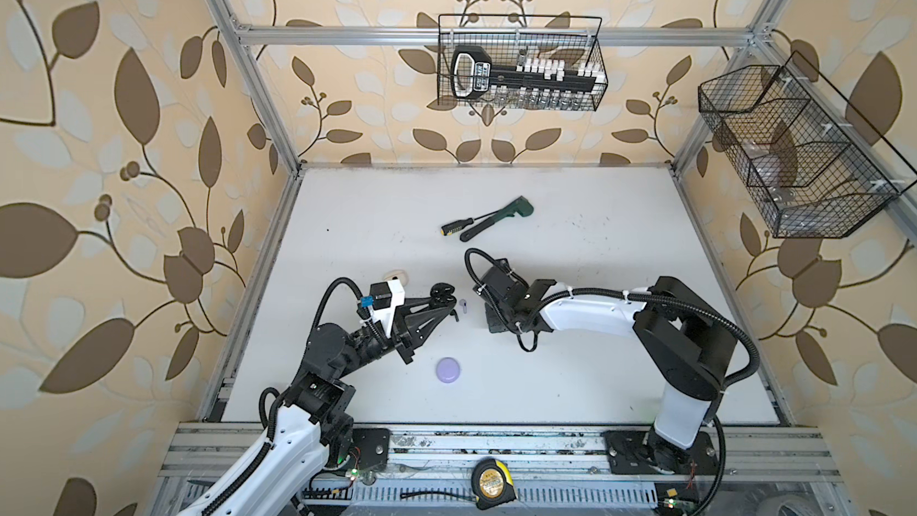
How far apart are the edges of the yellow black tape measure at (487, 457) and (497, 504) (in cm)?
7.1
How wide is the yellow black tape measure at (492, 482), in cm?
7.1
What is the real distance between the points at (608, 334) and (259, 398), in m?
0.610
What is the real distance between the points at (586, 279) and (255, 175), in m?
0.894
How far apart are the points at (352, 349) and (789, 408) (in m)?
0.903
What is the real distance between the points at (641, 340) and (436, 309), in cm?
31.6
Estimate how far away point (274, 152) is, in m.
1.176
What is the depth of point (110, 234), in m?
0.630
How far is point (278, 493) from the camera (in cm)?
55.5
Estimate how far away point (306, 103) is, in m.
1.097
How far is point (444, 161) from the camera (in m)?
1.252
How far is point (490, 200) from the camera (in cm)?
112.6
